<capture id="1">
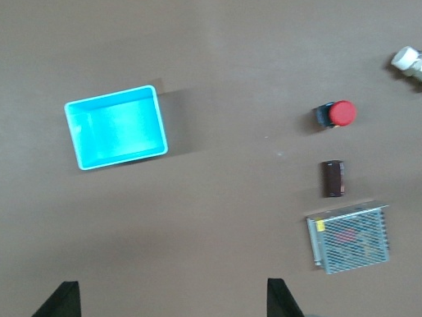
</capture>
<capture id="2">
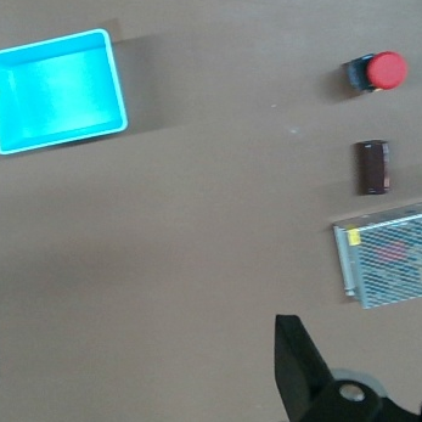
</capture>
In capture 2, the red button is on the right.
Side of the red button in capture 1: right.
